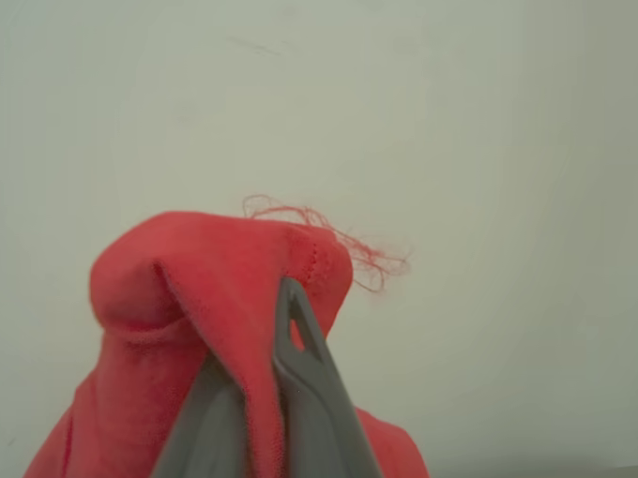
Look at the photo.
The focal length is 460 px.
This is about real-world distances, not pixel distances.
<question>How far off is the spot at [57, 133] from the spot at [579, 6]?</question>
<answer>498 mm</answer>
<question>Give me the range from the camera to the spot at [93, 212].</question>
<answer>391 mm</answer>
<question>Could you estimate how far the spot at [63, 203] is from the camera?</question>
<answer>380 mm</answer>
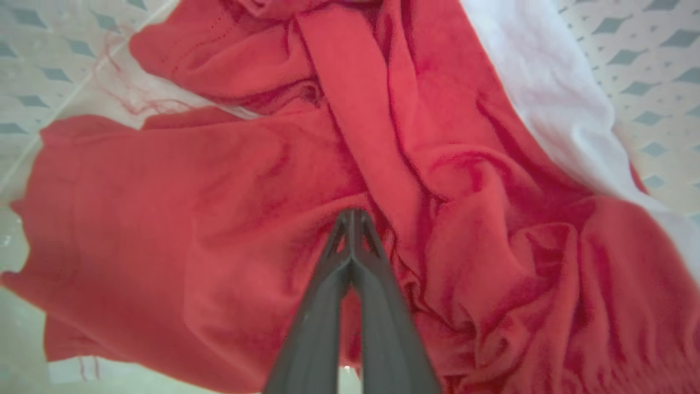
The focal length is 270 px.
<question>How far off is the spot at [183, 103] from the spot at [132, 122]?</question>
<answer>26 mm</answer>
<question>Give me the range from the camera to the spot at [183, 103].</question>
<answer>112 mm</answer>
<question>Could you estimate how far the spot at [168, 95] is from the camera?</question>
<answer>110 mm</answer>
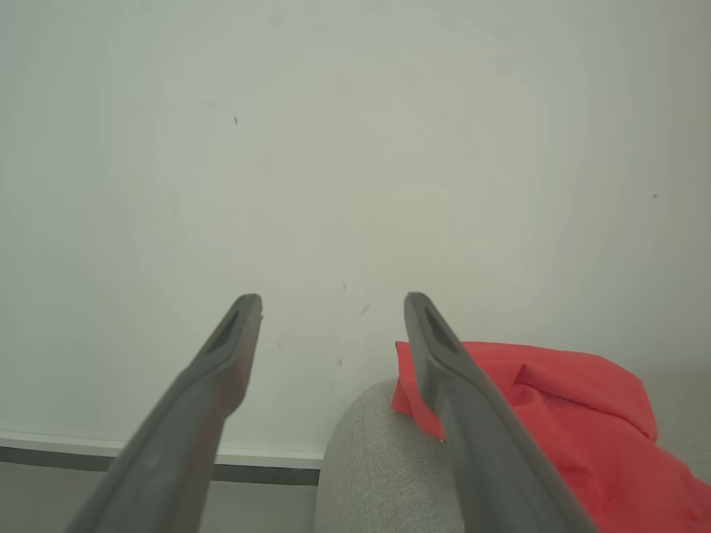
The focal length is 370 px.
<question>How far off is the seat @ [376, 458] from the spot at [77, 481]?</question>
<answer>574 mm</answer>
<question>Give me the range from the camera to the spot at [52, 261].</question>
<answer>471 mm</answer>
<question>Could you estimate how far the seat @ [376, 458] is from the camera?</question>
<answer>290 mm</answer>
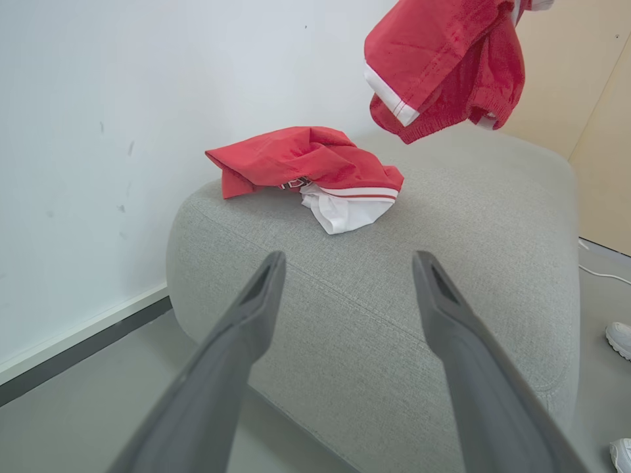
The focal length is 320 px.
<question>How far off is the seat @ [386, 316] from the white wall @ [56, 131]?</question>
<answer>458 mm</answer>
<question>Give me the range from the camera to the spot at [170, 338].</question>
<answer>612 mm</answer>
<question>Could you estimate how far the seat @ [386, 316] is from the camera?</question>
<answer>312 mm</answer>
